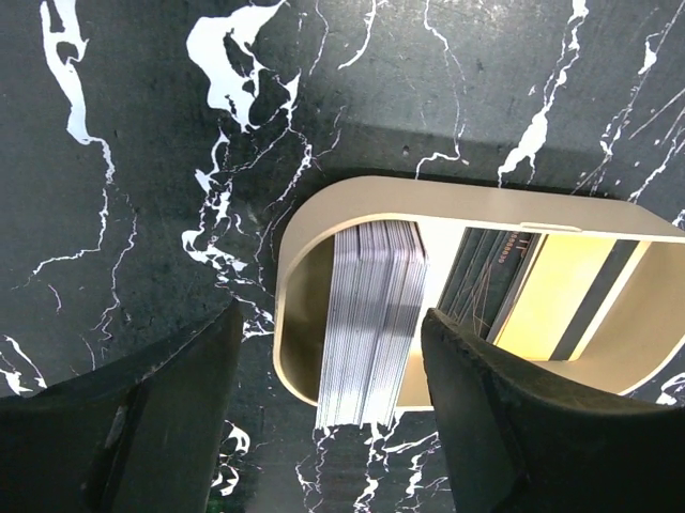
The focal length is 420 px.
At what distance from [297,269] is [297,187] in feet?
0.124

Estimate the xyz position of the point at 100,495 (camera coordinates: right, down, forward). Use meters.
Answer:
(-0.037, 0.037, 0.066)

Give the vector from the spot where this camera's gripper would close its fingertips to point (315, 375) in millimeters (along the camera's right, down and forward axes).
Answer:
(-7, 35, 45)

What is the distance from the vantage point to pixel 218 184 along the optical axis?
0.171 m

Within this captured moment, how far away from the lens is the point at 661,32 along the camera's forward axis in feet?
0.520

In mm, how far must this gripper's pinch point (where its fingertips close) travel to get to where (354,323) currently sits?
11

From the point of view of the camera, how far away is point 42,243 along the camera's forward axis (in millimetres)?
176

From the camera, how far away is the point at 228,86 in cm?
15.1

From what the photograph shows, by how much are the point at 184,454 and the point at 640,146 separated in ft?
0.701

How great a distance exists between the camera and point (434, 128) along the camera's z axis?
169 mm

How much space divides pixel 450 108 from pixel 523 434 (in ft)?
0.434

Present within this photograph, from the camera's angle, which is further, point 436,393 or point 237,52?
point 237,52

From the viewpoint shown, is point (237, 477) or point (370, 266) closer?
point (370, 266)

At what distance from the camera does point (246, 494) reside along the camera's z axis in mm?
301

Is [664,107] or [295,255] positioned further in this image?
[664,107]

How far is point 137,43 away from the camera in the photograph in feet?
0.461

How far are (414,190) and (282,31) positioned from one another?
0.240ft

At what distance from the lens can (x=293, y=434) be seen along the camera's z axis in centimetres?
26.8

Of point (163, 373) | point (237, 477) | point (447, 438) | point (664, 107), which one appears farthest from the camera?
point (237, 477)

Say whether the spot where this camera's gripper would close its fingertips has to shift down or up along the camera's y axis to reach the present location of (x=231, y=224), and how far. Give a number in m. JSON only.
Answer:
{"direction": "up", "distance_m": 0.034}

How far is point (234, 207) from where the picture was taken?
0.178 meters

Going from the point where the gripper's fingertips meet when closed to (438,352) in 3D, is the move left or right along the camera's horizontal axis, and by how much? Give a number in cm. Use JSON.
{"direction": "right", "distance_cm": 3.2}

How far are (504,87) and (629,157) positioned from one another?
0.073m

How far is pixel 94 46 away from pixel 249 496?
0.964 feet

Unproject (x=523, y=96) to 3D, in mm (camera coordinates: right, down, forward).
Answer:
(75, -65, 166)

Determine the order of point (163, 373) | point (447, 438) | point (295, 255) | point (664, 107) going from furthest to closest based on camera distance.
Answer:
point (664, 107)
point (295, 255)
point (447, 438)
point (163, 373)

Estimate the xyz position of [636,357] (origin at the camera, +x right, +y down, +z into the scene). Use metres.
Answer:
(0.151, 0.049, 0.208)
